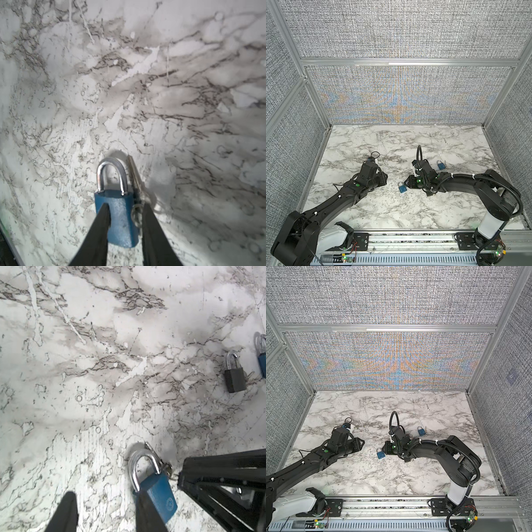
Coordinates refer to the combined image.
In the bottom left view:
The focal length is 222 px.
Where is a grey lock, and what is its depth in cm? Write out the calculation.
Position in the image: (235, 377)
Opposite edges: (229, 351), (238, 391)
Apparent span = sqrt((238 - 229)^2 + (391 - 351)^2) = 41 px
Real span ≈ 5.1 cm
Distance from the camera = focal length * real span / apparent span = 222 * 5.1 / 41 = 27.6 cm
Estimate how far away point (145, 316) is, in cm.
23.8
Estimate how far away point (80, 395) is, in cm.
18.9
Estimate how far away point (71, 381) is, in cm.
18.6
